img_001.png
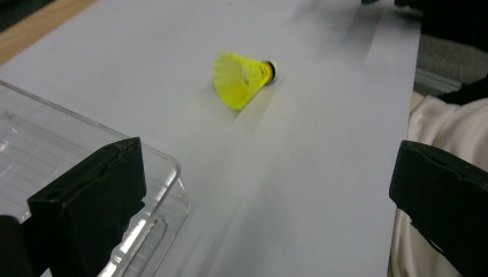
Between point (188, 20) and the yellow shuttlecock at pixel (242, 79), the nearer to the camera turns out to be the yellow shuttlecock at pixel (242, 79).
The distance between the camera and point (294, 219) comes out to 23.5 cm.
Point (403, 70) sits 34.8 cm from the camera.
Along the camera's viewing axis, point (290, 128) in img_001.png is 29.0 cm out.
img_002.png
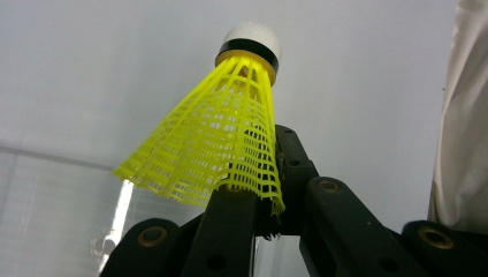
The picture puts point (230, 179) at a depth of 7.4 cm.
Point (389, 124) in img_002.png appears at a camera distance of 25.4 cm.
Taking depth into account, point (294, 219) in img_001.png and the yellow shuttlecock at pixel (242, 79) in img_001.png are 16.6 cm apart.
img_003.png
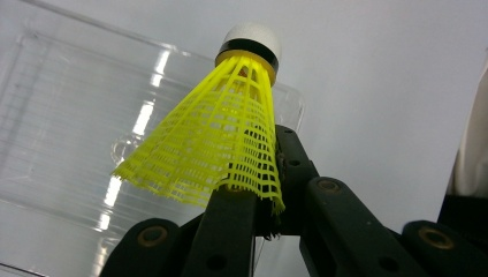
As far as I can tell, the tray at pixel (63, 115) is 22.5 cm from the camera.
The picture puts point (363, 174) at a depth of 24.1 cm.
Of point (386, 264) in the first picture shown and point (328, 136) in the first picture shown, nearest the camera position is point (386, 264) in the first picture shown.
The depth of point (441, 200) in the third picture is 24.3 cm.
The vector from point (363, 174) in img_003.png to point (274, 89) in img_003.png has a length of 11.9 cm.
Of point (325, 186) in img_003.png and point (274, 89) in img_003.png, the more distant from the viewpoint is point (274, 89) in img_003.png.
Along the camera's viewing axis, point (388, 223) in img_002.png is 24.7 cm out.
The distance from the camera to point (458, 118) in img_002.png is 27.6 cm.
